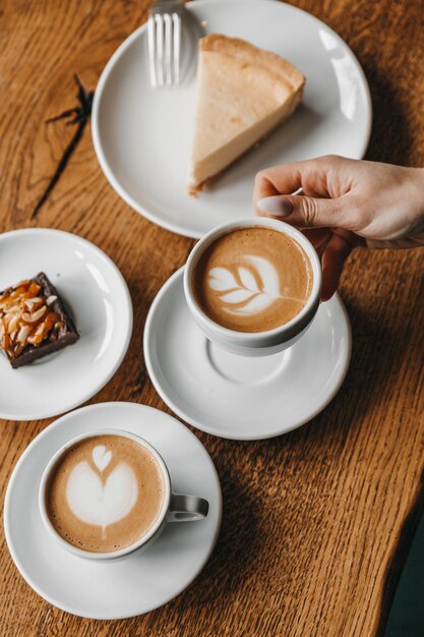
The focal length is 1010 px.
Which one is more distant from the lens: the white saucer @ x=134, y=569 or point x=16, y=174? Point x=16, y=174.
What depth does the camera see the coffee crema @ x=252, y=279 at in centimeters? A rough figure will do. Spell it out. Sixty-four centimetres.
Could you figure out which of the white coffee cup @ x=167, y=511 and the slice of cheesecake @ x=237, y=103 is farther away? The slice of cheesecake.
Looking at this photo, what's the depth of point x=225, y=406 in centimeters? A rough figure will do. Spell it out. Seventy centimetres.
